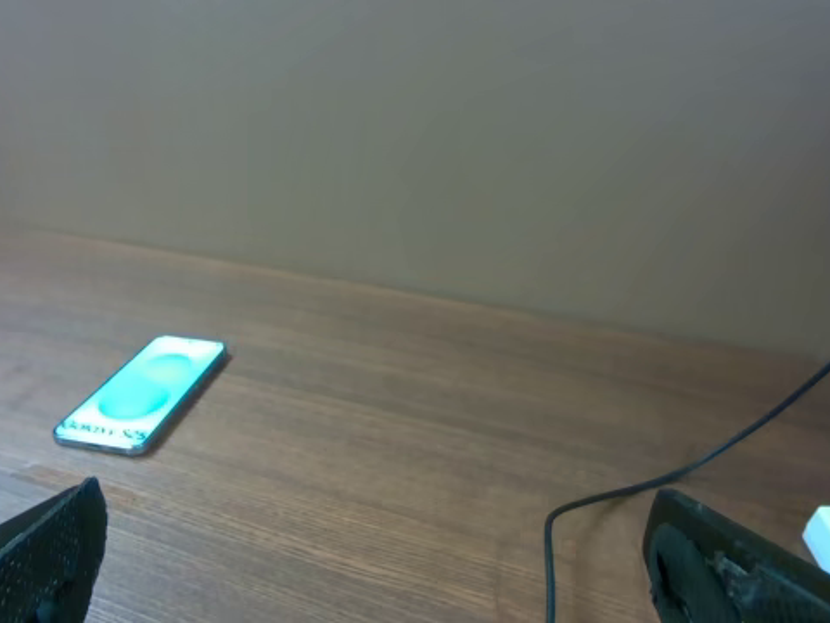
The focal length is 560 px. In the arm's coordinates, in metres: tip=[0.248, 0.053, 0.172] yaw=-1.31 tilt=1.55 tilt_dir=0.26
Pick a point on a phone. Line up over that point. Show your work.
Phone: pixel (118, 423)
Where the gripper would land: below the image
Gap right in the image ~ -0.170 m
Gap up in the image ~ 0.244 m
Image right, in the arm's axes = (cos(yaw), sin(yaw)) = (cos(-1.31), sin(-1.31)) = (0.258, -0.966)
Image up, in the arm's axes = (-sin(yaw), cos(yaw)) = (0.966, 0.258)
Move = gap right * image right + gap up * image up = -0.170 * (0.258, -0.966) + 0.244 * (0.966, 0.258) = (0.192, 0.227) m
New position = tip + move = (0.248, 0.053) + (0.192, 0.227) = (0.440, 0.280) m
Distance to move = sqrt(0.192**2 + 0.227**2) = 0.297 m
Lined up to begin with (within 0.02 m)? 0.297 >= 0.02, so no
